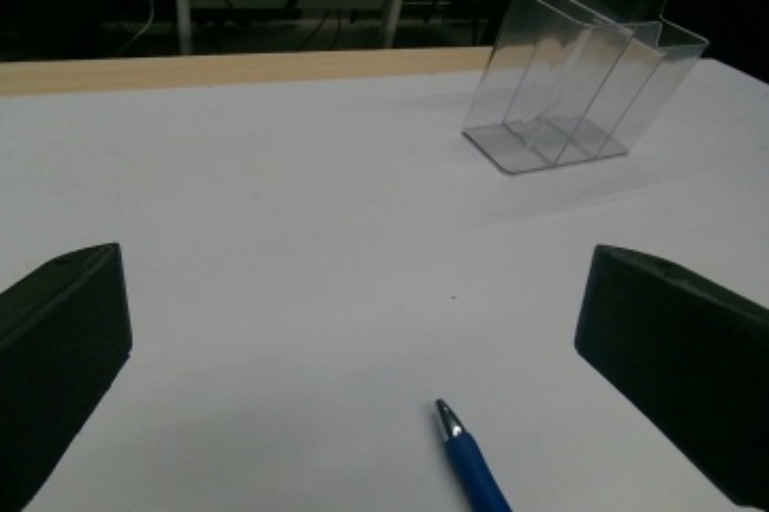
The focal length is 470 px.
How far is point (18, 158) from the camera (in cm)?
26.8
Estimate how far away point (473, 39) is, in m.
2.122
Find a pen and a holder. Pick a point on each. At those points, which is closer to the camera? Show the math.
Pen: pixel (462, 451), depth ≈ 17.3 cm
Holder: pixel (588, 69), depth ≈ 28.3 cm
Compare the depths: 17.3 < 28.3
Closer to the camera: pen
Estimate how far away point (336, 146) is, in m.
0.318
